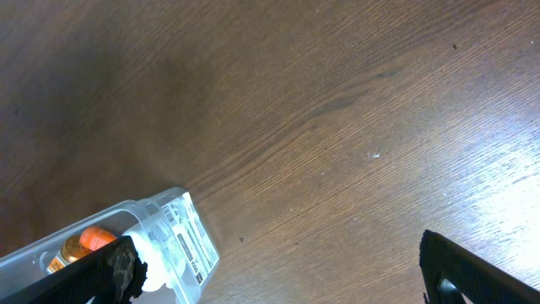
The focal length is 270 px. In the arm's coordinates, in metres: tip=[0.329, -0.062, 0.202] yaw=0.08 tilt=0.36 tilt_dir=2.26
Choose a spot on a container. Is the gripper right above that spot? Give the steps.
Container: pixel (164, 214)
Spot straight below the gripper: (310, 158)
Error right in the picture ≈ -0.140 m
Error up in the picture ≈ -0.052 m
Picture right, in the arm's axes = (cos(yaw), sin(yaw)) = (cos(0.08), sin(0.08)) = (0.997, 0.080)
Picture up, in the arm's axes = (-sin(yaw), cos(yaw)) = (-0.080, 0.997)
Move = error right × picture right + error up × picture up = -0.140 × (0.997, 0.080) + (-0.052) × (-0.080, 0.997) = (-0.135, -0.063) m
Goal = tip + move = (0.329, -0.062) + (-0.135, -0.063) = (0.194, -0.125) m
Distance to move = √((-0.135)² + (-0.063)²) = 0.149 m
Lined up (within 0.02 m)? 0.149 ≥ 0.02, so no
